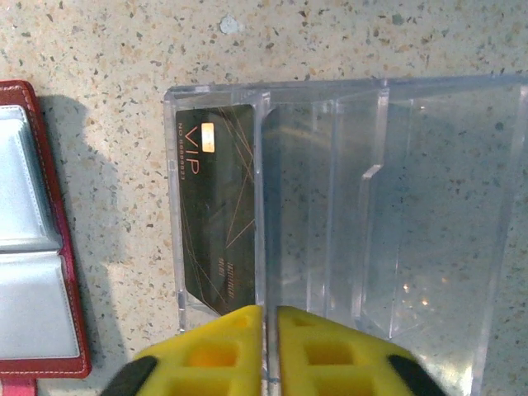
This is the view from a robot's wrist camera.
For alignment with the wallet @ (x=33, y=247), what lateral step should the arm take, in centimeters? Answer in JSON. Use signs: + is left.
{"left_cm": 11.8}

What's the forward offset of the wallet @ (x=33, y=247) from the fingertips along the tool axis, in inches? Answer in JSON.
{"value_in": 2.6}

